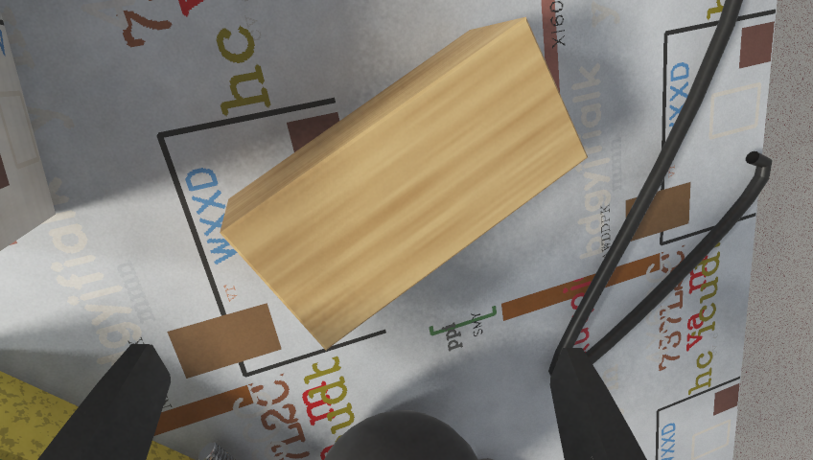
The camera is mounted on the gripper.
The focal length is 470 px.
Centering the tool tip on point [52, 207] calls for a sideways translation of nine centimetres to the left.
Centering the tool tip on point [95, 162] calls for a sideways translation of eight centimetres to the left.
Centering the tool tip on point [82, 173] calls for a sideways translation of nine centimetres to the left.
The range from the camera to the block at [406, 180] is thirteen centimetres.
